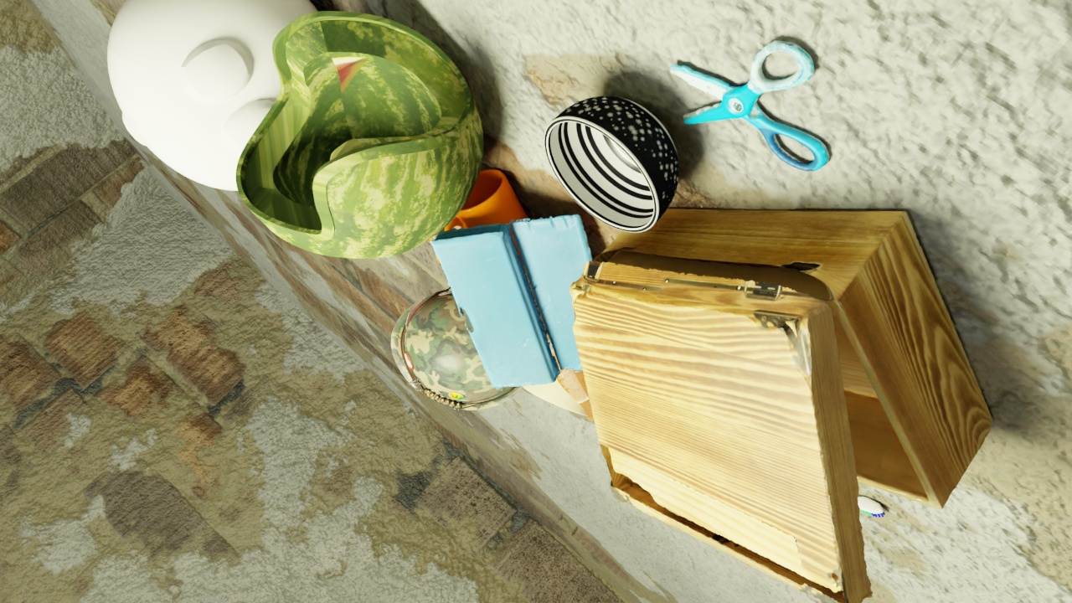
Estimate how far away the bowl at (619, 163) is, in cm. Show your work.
Endpoints: (617, 96), (617, 229)
True size ≈ 11.1 cm
Apparent size = 229 − 96 = 133 px
Focal length ≈ 770 px
Distance from the camera = focal length × true size ÷ apparent size = 770 × 11.1 ÷ 133 = 64.3 cm
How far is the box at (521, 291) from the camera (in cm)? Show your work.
Endpoints: (511, 222), (511, 387)
True size ≈ 19.4 cm
Apparent size = 387 − 222 = 165 px
Distance from the camera = focal length × true size ÷ apparent size = 770 × 19.4 ÷ 165 = 90.5 cm
